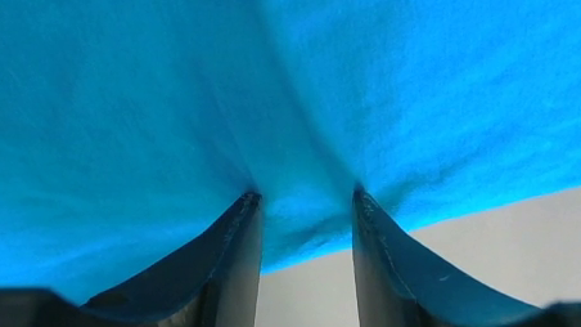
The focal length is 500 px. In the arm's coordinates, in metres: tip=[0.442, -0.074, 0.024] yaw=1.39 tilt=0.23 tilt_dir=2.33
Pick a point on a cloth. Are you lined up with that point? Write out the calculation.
Cloth: pixel (399, 23)
Going straight down, the gripper lands at: (304, 202)
Gap right in the image ≈ 0.022 m
Gap up in the image ≈ 0.059 m
Image right, in the arm's axes = (cos(yaw), sin(yaw)) = (cos(1.39), sin(1.39)) = (0.180, 0.984)
Image up, in the arm's axes = (-sin(yaw), cos(yaw)) = (-0.984, 0.180)
Move = gap right × image right + gap up × image up = 0.022 × (0.180, 0.984) + 0.059 × (-0.984, 0.180) = (-0.054, 0.032) m
New position = tip + move = (0.442, -0.074) + (-0.054, 0.032) = (0.388, -0.042) m
Length of the move = √((-0.054)² + 0.032²) = 0.063 m
Lined up (within 0.02 m)? 0.063 ≥ 0.02, so no
